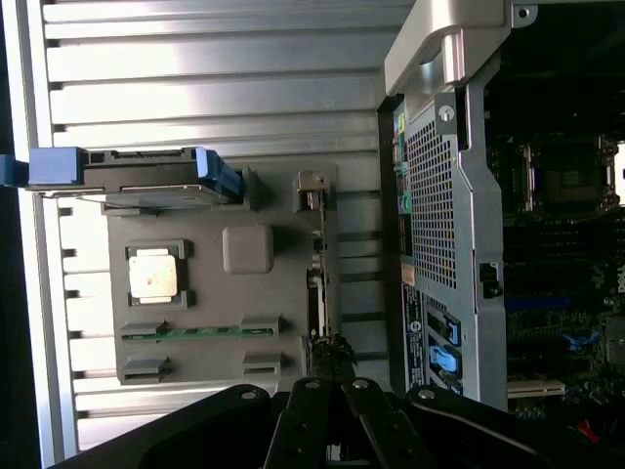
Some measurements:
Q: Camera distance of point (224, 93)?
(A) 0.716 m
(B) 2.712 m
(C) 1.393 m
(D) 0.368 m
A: D
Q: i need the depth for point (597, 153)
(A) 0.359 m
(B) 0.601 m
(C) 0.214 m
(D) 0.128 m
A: A
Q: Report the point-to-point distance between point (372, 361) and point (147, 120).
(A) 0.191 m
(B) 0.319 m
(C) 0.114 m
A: B
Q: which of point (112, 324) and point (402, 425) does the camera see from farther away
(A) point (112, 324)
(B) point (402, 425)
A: A
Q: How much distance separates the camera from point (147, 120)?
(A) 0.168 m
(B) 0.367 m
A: B
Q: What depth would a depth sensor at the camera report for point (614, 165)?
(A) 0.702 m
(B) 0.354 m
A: B
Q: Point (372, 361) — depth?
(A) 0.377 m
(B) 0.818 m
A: A
